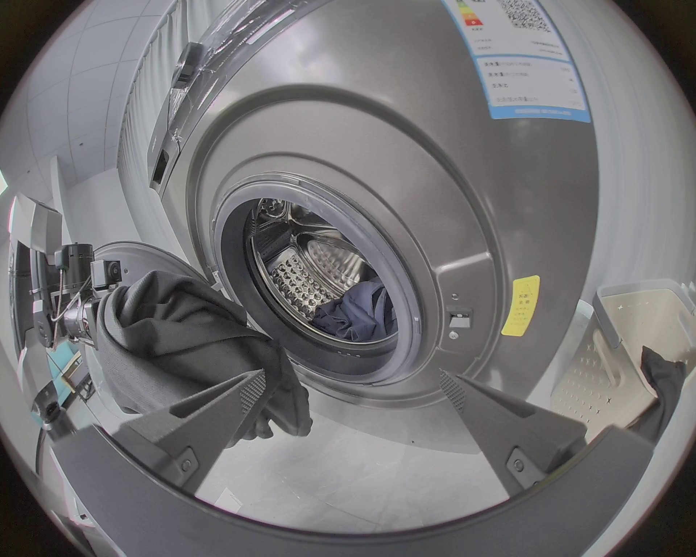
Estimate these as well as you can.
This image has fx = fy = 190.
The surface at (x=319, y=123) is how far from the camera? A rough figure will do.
approximately 11 centimeters
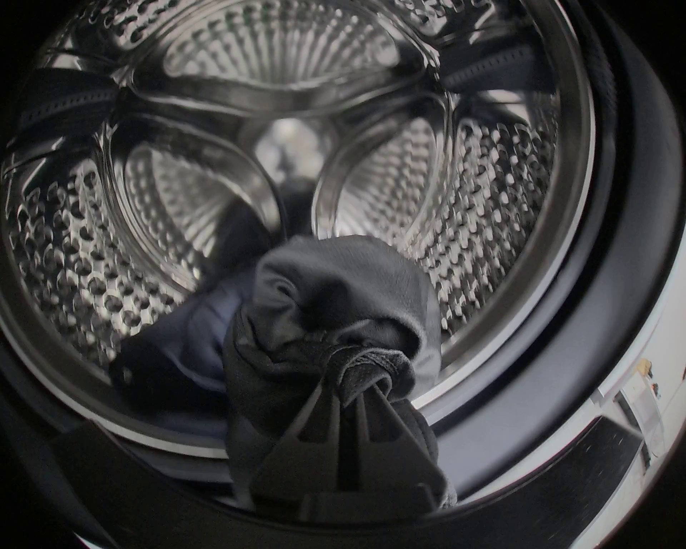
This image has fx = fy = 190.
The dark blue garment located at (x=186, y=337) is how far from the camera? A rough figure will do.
approximately 12 centimeters
